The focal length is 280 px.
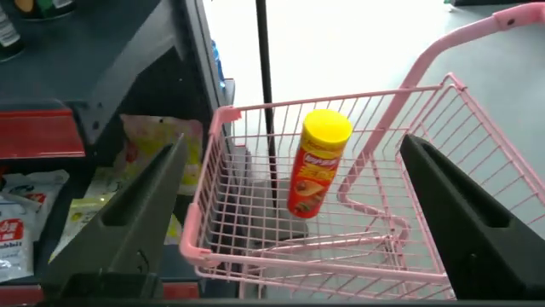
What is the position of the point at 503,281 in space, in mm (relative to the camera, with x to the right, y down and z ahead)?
(55, 30, 65)

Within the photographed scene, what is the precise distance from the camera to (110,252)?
0.068 meters

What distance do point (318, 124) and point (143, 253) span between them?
31.7 centimetres

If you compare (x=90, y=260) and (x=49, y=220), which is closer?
(x=90, y=260)

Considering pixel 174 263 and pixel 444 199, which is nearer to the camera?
pixel 444 199

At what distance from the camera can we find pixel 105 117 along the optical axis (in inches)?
9.06

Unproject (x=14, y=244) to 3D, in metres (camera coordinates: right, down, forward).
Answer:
(-0.475, 0.166, 0.509)

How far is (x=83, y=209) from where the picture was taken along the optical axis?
57.7cm

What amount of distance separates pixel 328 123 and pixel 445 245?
29.8 cm

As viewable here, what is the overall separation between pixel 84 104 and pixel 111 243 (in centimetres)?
18.9

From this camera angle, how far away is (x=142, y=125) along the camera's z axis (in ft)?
1.745

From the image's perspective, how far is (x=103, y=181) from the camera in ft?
2.059

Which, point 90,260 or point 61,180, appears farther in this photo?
point 61,180

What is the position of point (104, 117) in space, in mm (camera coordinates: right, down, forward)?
(-139, -31, 229)

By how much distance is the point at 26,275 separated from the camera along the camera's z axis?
500mm

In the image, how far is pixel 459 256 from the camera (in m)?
0.081

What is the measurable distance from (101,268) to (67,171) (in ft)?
2.473

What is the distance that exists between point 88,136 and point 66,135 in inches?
0.68

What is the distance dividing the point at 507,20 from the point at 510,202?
42.31 inches

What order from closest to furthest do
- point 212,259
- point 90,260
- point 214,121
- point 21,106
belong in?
1. point 90,260
2. point 21,106
3. point 212,259
4. point 214,121

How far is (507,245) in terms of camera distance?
0.225ft

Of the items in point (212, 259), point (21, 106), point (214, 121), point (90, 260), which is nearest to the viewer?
point (90, 260)

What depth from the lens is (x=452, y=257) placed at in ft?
0.279
